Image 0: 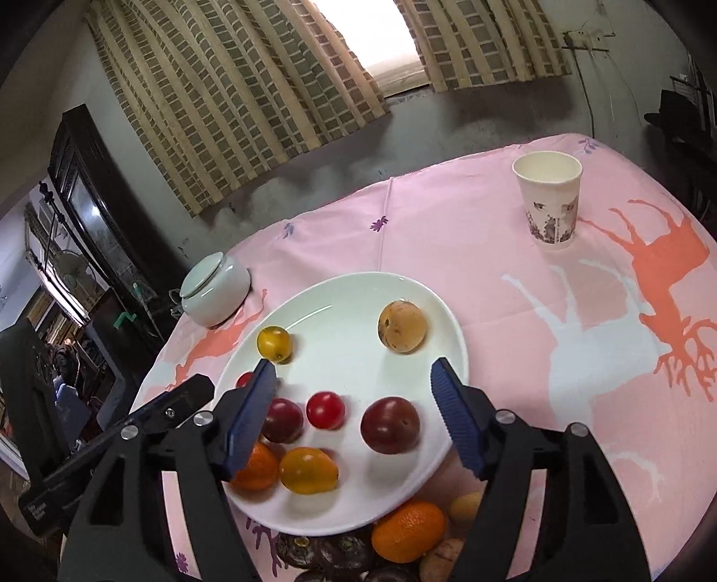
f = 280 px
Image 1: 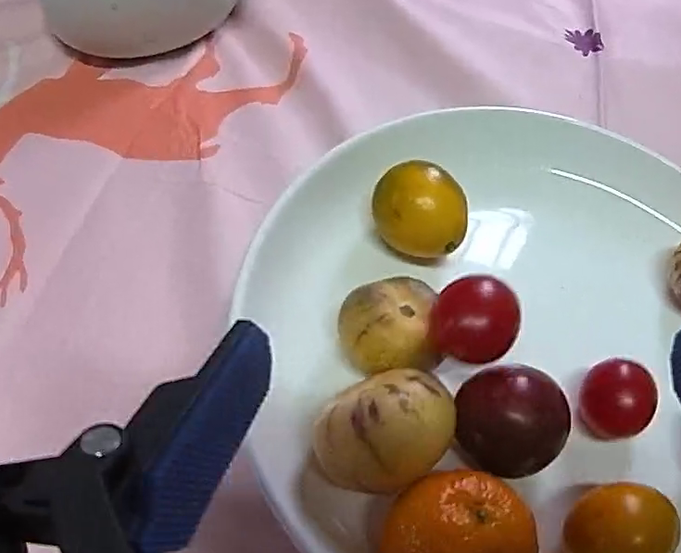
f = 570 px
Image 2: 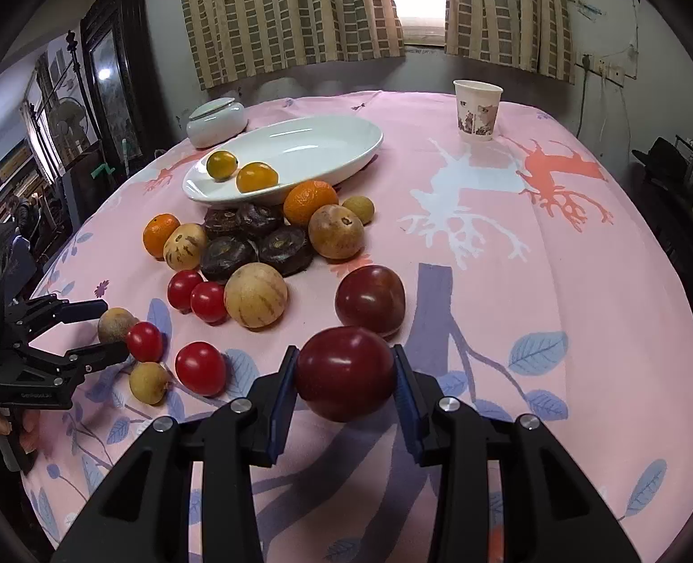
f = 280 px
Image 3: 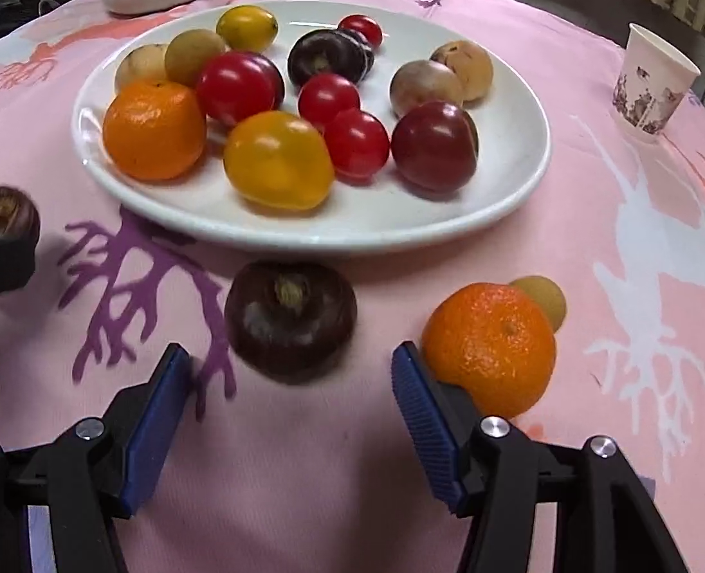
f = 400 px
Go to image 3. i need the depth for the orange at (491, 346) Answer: approx. 108 mm
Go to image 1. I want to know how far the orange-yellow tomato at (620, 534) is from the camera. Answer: approx. 150 mm
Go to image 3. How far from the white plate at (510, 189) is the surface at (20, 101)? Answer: approx. 334 mm
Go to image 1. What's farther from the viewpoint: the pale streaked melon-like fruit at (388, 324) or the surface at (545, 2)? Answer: the surface at (545, 2)
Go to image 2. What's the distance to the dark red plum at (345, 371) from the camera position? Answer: approx. 94 mm
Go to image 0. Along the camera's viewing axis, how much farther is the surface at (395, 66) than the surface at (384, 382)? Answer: approx. 438 mm
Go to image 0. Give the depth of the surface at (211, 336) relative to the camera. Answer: approx. 424 mm
